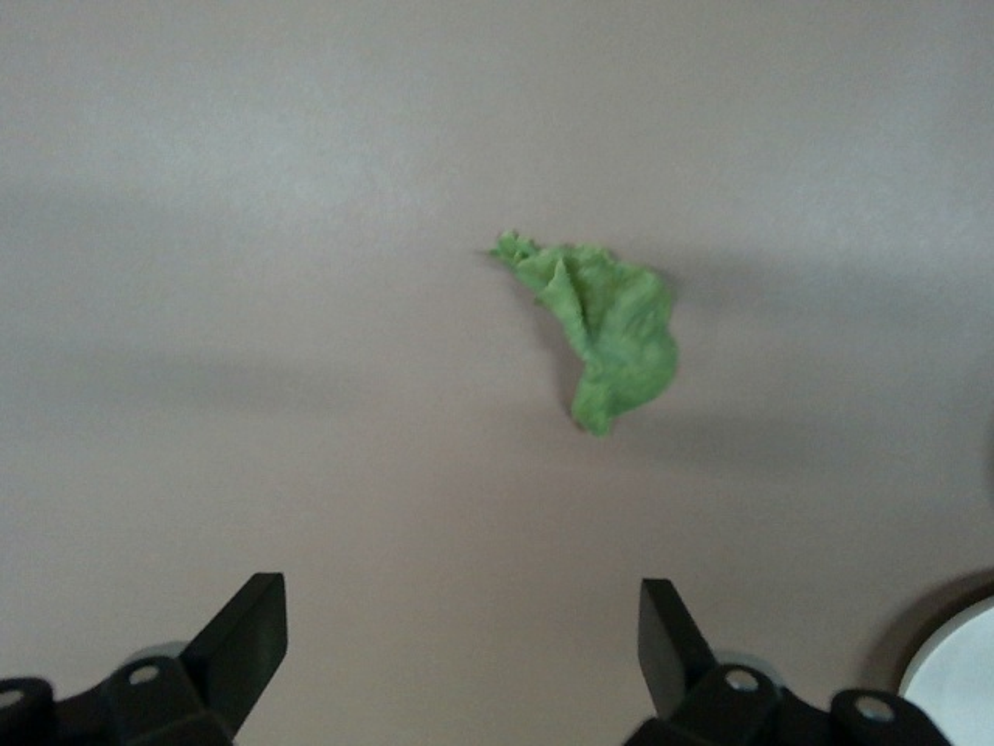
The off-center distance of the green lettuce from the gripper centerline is 7 cm to the right.
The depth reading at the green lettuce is 33 cm.
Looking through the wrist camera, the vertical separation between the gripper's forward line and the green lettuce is 9 cm up.
